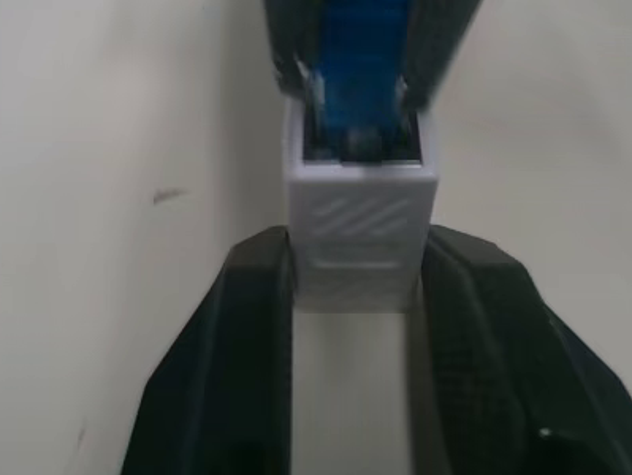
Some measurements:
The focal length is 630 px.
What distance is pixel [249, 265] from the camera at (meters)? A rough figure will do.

Close to 0.08 meters.

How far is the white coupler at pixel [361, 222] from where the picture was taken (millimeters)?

85 millimeters, roughly.

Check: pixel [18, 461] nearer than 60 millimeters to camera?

no

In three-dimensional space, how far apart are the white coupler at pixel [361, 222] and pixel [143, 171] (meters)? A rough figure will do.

It's about 0.06 meters.

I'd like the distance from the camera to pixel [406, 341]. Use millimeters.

100 millimeters, roughly.

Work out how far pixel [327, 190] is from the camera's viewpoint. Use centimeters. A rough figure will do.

Roughly 8 centimeters from the viewpoint.

